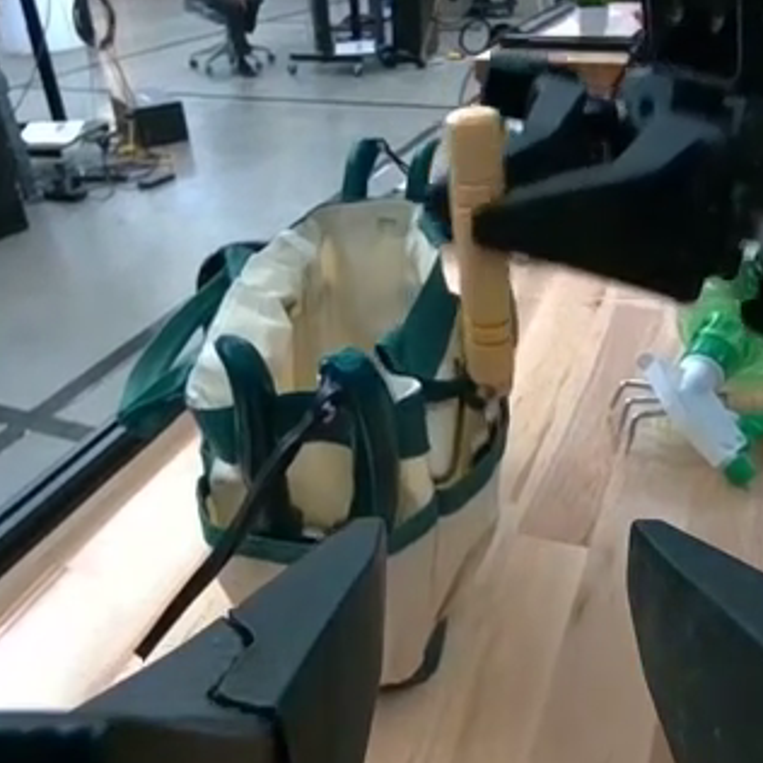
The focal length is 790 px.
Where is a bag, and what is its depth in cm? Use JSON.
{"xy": [332, 300], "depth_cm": 41.2}
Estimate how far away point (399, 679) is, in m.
0.324
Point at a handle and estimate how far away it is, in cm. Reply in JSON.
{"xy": [476, 134], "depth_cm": 22.8}
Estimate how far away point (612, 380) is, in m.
0.532
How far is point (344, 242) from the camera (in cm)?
40.1
